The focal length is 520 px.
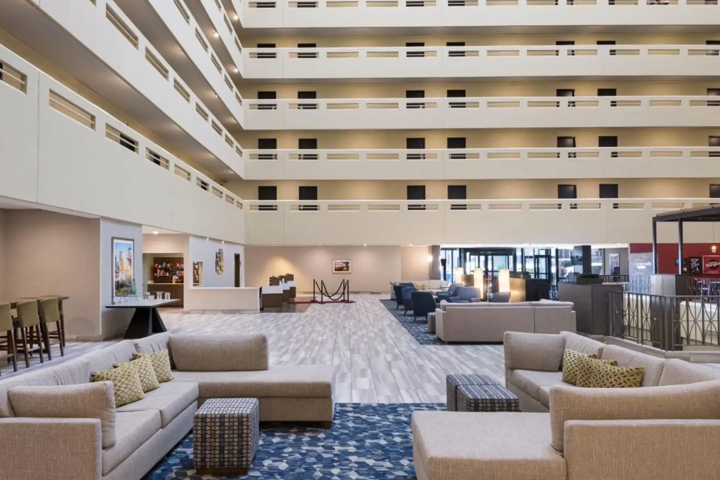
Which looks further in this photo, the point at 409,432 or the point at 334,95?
the point at 334,95

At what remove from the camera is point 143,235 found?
15.5m

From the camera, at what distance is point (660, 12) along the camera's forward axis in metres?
22.1

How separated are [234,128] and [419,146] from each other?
792 centimetres

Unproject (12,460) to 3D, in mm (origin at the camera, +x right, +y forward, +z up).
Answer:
(-1882, 2682, -1193)

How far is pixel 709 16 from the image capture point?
72.8ft

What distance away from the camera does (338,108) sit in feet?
71.4

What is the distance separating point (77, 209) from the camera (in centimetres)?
883

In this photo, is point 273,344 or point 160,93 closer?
point 273,344

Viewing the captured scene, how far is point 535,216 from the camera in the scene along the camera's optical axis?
70.5 ft

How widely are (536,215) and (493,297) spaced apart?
904 centimetres

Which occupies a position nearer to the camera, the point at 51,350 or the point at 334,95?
the point at 51,350

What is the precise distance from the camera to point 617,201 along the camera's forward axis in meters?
21.6

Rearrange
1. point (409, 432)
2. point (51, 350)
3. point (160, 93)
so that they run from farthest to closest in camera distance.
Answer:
point (160, 93) → point (51, 350) → point (409, 432)

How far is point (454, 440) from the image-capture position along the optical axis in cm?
303

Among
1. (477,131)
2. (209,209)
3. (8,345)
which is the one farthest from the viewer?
(477,131)

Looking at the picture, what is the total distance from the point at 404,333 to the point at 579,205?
13.6 meters

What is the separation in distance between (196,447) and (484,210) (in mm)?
19164

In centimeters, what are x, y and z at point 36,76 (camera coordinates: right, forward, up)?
(-492, 779, 248)

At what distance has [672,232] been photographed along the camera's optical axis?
2114 cm

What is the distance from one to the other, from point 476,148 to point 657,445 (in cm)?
2068

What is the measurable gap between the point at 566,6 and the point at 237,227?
15883 millimetres

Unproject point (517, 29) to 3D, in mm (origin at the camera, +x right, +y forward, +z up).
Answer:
(6365, 22258, 8556)
